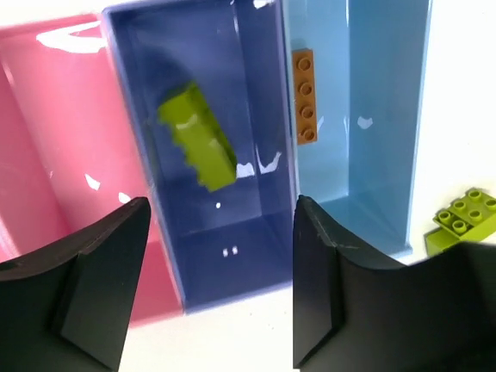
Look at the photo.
Would a small move of the gripper to the camera's left take it farther from the orange lego seen at (305, 96)? -> yes
If a vertical crop line were drawn between the lime lego seen at (197, 138) and the orange lego seen at (305, 96), which side, left or right, should you keep to retain the orange lego seen at (305, 96)? -> right
